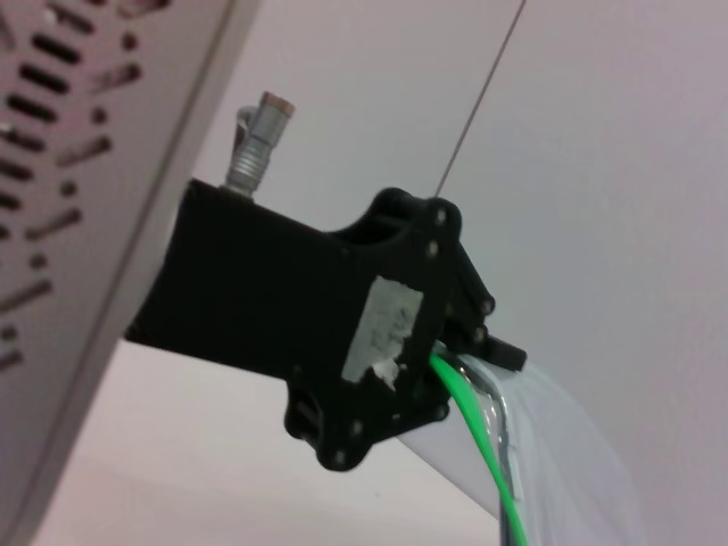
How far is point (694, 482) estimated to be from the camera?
1.336ft

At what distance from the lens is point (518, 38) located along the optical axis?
546mm

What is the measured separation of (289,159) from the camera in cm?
71.0

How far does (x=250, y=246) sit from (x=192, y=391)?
0.314 metres

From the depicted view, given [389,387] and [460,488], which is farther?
[460,488]

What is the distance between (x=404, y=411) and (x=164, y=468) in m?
0.210

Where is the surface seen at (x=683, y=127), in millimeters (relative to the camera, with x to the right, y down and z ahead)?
(197, -93, 440)

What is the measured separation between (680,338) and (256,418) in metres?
0.269

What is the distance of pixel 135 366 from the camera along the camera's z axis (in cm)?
43.8

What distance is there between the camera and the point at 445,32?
1.974ft

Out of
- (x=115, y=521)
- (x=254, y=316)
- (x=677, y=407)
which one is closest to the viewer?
(x=254, y=316)

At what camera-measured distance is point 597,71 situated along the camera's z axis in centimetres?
49.2

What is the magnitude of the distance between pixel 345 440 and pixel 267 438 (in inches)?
10.43

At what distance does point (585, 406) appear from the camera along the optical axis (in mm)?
454

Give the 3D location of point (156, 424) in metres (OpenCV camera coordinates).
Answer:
(-0.120, 0.084, 0.387)

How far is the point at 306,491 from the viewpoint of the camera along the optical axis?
40.0 cm

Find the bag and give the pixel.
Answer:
(569, 456)

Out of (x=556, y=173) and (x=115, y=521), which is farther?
(x=556, y=173)

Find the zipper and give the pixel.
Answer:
(480, 447)
